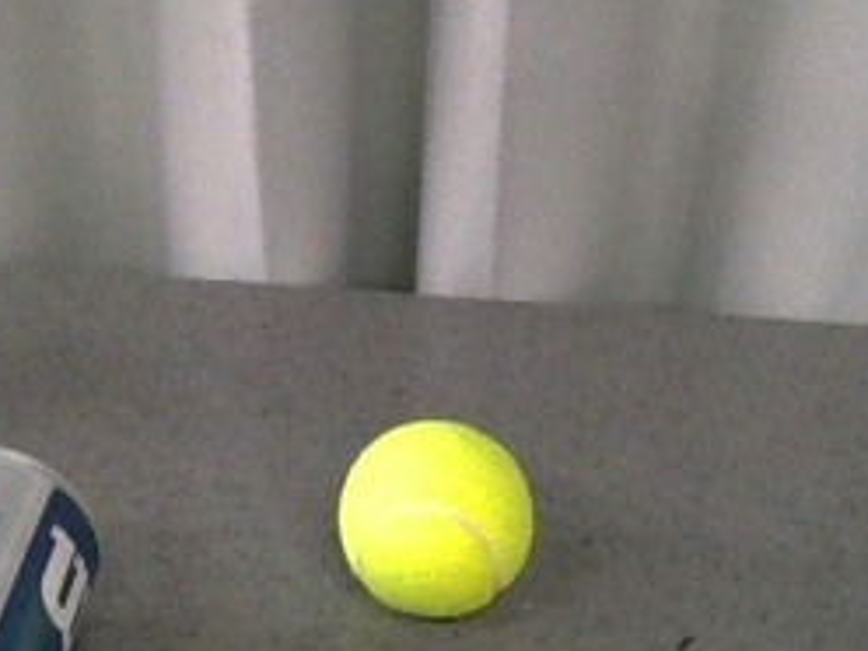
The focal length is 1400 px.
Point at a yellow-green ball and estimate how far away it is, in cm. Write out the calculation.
Pixel: (435, 502)
Opposite edges: (435, 421), (435, 617)
Apparent span = 617 - 421 = 196 px
True span ~ 6.6 cm
Distance = focal length * true span / apparent span = 1400 * 6.6 / 196 = 47.1 cm
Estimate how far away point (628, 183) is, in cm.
67.2
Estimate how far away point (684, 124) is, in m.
0.660
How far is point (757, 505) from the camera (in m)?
0.545
